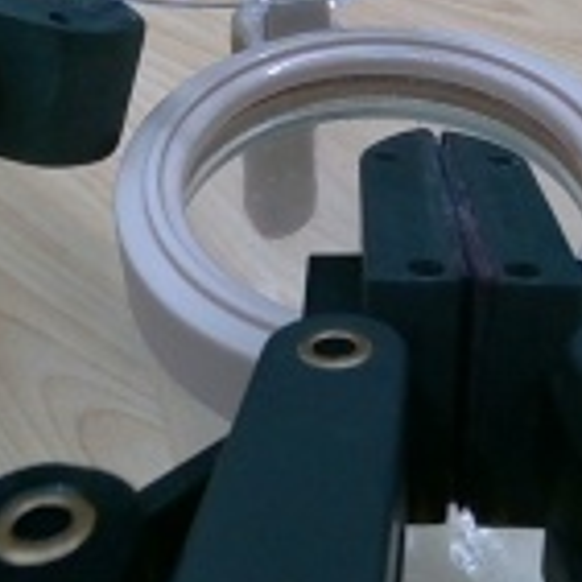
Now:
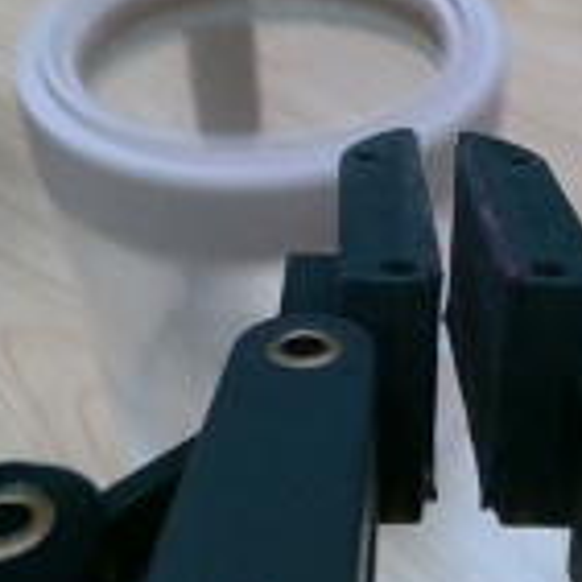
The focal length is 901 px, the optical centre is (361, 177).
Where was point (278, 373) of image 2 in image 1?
on the gripper
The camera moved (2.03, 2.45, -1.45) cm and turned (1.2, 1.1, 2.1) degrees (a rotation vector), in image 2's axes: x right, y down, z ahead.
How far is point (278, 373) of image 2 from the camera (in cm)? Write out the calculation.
Match in image 1: it moves with the camera, so can't triangulate
Depth by eye ≈ 6.6 cm
